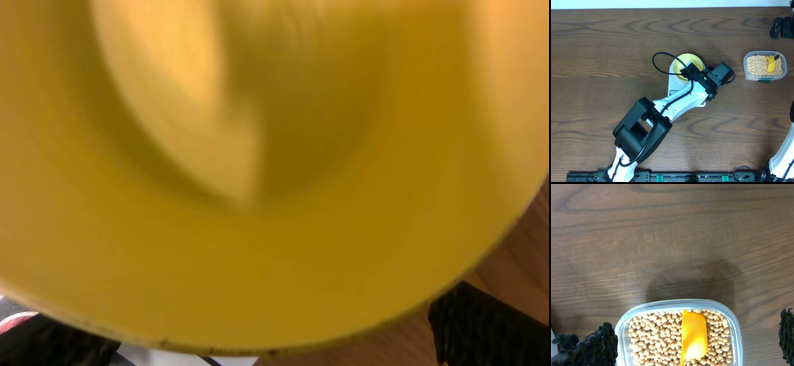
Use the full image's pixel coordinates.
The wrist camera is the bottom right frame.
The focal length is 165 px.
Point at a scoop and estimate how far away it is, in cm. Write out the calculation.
Location: (694, 336)
Opposite edges: (681, 338), (707, 339)
Size in the image = √((707 - 681)² + (339 - 338)²) = 26 px
Real size ≈ 3.3 cm
Depth = focal length × real size / size in the image = 165 × 3.3 / 26 = 20.9 cm
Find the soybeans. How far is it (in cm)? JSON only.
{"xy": [653, 336], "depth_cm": 22.0}
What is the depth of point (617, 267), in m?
0.28
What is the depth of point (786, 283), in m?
0.27
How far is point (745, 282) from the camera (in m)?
0.27
